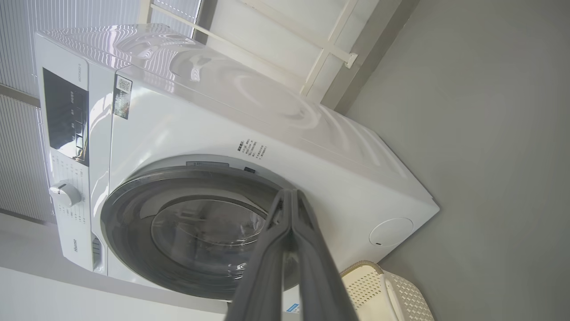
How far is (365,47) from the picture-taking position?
992 millimetres

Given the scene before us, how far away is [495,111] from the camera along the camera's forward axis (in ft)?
1.487

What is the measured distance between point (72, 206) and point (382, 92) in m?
1.035

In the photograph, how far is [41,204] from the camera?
128.6 cm

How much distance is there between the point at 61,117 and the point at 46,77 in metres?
0.067

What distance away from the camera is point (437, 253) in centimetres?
47.1

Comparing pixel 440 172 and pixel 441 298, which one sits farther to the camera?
pixel 440 172

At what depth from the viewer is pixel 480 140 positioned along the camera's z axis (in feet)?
1.529

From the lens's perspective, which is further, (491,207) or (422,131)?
(422,131)

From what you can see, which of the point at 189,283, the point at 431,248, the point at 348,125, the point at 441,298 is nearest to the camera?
the point at 441,298

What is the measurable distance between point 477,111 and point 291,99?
45.5cm

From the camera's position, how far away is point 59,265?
125.5cm

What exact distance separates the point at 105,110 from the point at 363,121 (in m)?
0.881

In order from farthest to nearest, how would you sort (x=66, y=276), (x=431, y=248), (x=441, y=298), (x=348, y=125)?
(x=66, y=276)
(x=348, y=125)
(x=431, y=248)
(x=441, y=298)

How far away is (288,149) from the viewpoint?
379 millimetres

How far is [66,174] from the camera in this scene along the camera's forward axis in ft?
1.336

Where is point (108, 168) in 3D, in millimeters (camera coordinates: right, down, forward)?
(-327, 14, 395)

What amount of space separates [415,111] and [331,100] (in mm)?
488

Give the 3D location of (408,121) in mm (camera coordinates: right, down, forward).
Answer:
(409, -130, 701)

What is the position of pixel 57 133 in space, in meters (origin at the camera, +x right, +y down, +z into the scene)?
(-0.400, -0.048, 0.364)

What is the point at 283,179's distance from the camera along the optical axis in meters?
0.408

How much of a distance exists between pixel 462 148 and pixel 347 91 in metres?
0.619

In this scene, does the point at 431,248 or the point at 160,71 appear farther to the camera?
the point at 431,248
